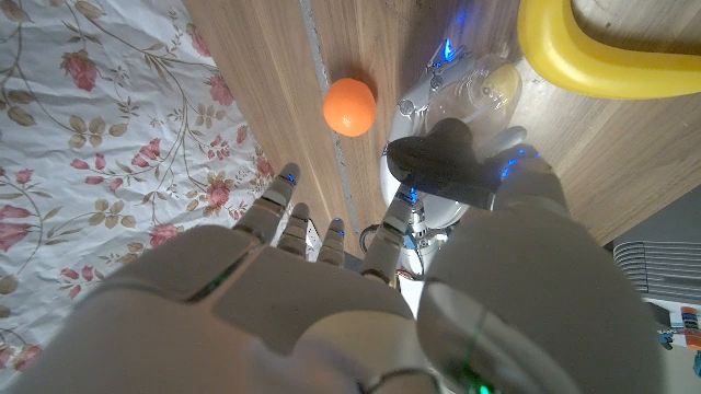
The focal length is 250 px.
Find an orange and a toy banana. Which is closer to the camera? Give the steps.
Orange: pixel (349, 106), depth ≈ 32.7 cm
Toy banana: pixel (602, 54), depth ≈ 20.3 cm
Depths: 20.3 < 32.7
Answer: toy banana
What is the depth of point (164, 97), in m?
0.42
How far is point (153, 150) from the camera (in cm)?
42.6
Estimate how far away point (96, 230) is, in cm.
39.1
